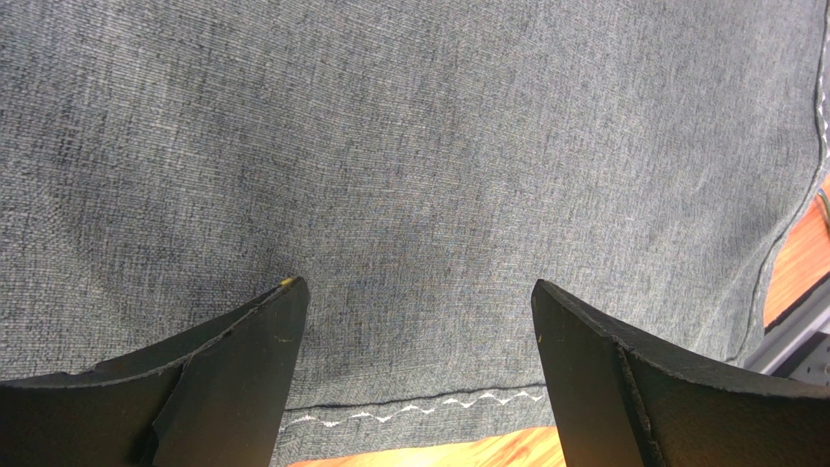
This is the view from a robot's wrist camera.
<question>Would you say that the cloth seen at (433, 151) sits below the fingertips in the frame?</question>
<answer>no</answer>
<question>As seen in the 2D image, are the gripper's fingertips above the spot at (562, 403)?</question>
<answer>yes</answer>
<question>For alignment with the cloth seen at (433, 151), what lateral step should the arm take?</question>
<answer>right by 0.2 inches</answer>
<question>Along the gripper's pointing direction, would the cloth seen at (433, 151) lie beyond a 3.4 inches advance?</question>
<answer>no</answer>
